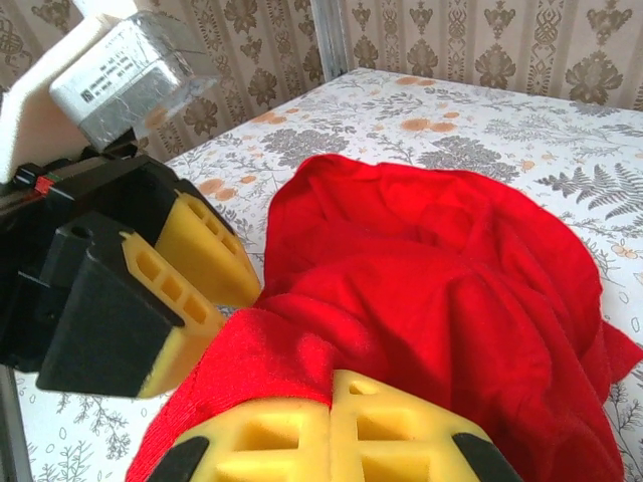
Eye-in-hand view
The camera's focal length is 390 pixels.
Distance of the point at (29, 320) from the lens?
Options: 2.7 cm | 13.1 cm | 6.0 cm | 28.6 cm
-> 13.1 cm
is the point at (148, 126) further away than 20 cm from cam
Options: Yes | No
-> No
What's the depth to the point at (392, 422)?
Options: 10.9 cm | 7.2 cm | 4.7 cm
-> 7.2 cm
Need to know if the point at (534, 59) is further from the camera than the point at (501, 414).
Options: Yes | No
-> Yes
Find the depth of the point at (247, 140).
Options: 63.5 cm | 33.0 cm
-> 63.5 cm
